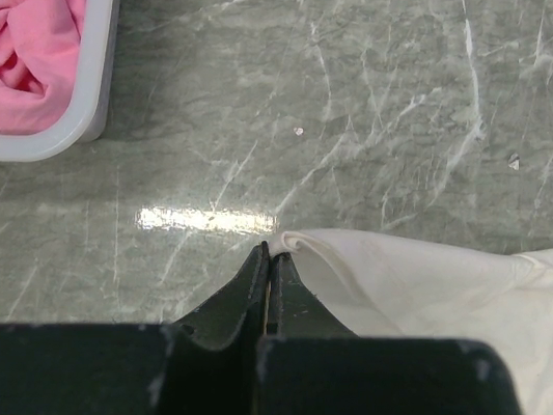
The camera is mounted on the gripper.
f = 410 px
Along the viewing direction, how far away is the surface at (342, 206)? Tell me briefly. From the lens, the surface at (342, 206) is about 31.6cm away.
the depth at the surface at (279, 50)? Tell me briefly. From the viewpoint of this photo, the surface at (279, 50) is 33.0cm away.
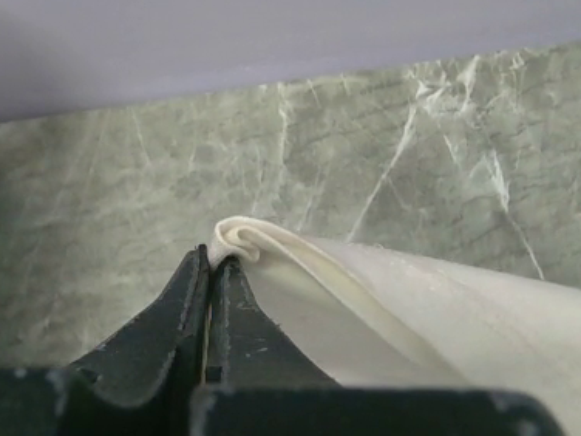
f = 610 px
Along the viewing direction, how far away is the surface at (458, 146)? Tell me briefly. From the lens, the surface at (458, 146) is about 31.8cm away.
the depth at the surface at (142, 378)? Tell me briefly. From the viewpoint of this photo, the surface at (142, 378) is 7.6cm away.
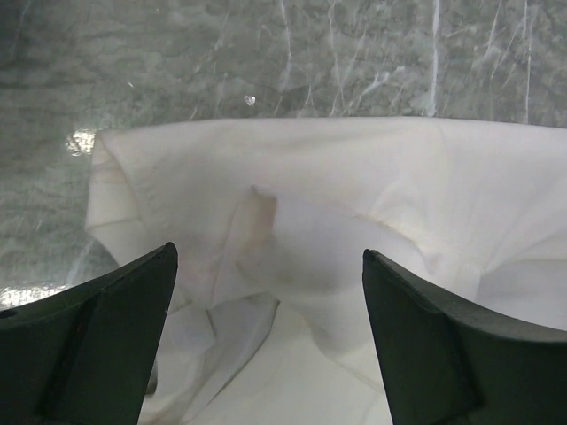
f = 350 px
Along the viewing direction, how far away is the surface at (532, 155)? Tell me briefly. From the lens, the surface at (532, 155) is about 31.6cm away.
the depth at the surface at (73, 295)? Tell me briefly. From the viewpoint of this photo, the surface at (73, 295) is 9.1cm away.
